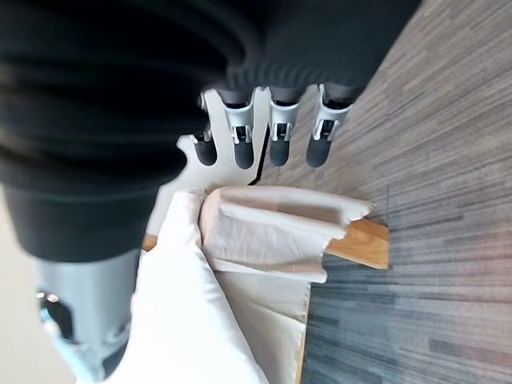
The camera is 64.6 centimetres above the floor.
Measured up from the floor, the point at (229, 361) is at 42.6 centimetres.
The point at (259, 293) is 36.0 centimetres above the floor.
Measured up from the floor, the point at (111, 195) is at 65.2 centimetres.
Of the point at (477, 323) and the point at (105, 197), the point at (477, 323) is lower.
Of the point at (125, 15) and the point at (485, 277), the point at (485, 277) is lower.
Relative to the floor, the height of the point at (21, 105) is 67.2 centimetres.
